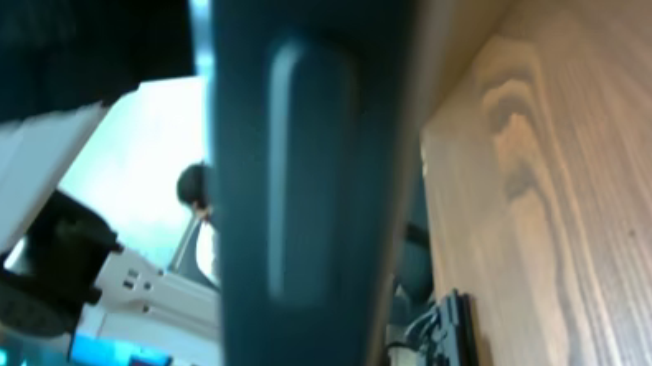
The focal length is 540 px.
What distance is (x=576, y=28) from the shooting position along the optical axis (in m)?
0.612

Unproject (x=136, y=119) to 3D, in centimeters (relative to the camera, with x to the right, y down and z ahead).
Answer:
(-105.7, -35.3, 290.8)

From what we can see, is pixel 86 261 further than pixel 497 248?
No

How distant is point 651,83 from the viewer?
0.474 metres

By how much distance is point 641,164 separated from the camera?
0.445 metres

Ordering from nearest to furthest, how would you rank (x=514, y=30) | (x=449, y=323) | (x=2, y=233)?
(x=2, y=233) → (x=449, y=323) → (x=514, y=30)

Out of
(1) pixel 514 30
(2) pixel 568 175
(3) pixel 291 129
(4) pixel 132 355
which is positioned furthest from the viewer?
(4) pixel 132 355

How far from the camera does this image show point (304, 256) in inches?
2.11

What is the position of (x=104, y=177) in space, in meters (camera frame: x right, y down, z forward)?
(-1.263, -0.034, 2.960)

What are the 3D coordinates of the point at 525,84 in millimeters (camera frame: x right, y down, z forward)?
(238, -118, 668)

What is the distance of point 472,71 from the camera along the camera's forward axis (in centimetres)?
83.1

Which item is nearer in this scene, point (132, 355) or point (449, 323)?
point (449, 323)

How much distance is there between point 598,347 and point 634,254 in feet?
0.243

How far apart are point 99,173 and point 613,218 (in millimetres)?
2932

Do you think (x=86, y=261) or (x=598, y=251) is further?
(x=598, y=251)

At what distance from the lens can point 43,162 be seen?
302 mm

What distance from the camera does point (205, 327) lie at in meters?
0.400

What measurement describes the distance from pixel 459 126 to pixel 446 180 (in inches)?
3.47

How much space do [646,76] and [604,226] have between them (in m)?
0.138

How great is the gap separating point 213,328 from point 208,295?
2.8 cm

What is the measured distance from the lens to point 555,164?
0.548 m

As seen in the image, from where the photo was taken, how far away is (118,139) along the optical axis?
9.590ft

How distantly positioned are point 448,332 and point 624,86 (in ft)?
0.929
